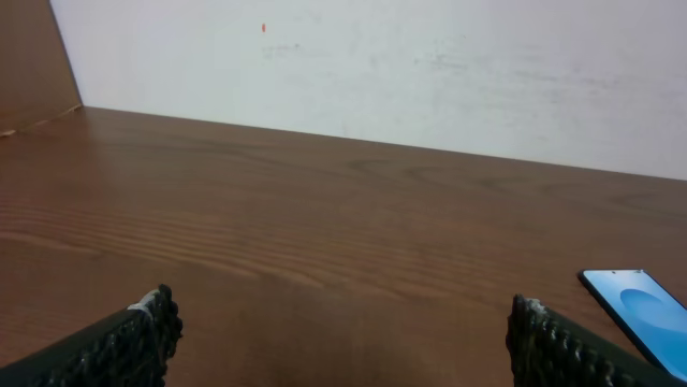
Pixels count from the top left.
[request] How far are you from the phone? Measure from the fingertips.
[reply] Approximately 36.5 cm.
